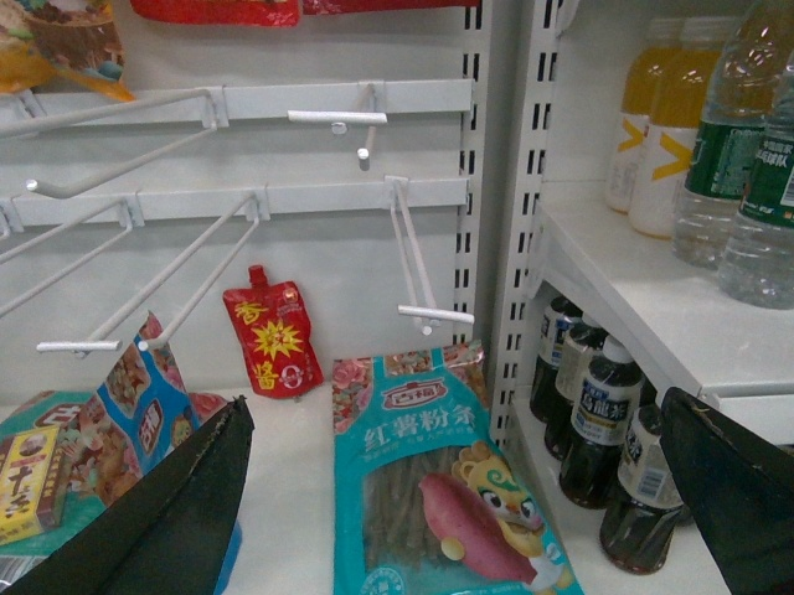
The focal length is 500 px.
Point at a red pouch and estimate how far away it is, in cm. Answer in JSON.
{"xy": [271, 322], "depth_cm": 61.2}
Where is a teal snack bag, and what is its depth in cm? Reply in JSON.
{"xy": [437, 520], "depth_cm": 43.5}
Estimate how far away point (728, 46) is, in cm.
35.9
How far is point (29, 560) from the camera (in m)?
0.422
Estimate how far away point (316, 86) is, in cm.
47.0
